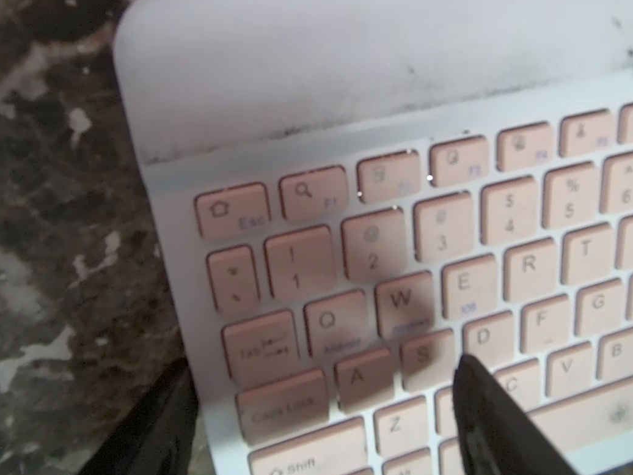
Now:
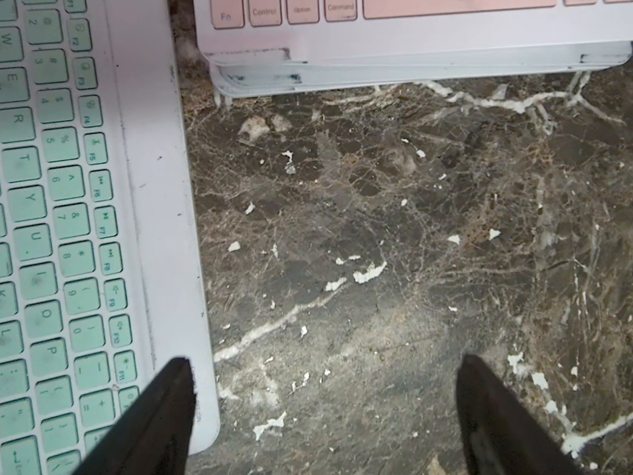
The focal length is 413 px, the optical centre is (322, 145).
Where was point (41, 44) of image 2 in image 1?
out of view
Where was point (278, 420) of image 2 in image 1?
[47, 351]
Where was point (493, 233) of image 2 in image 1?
out of view
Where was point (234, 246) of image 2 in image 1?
out of view
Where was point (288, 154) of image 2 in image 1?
out of view
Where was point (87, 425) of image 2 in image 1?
out of view
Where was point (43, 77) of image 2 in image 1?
out of view
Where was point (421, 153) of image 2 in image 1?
out of view
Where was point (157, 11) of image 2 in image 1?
out of view
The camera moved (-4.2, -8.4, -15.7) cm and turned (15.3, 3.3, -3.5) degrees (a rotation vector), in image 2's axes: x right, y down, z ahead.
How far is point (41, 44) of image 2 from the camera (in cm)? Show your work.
In image 1: out of view, so can't triangulate
Depth ≈ 19.2 cm
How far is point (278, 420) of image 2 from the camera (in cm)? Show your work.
In image 1: (47, 351)
Lens distortion: small, but non-square pixels can throw off triangulation
Depth ≈ 22.7 cm
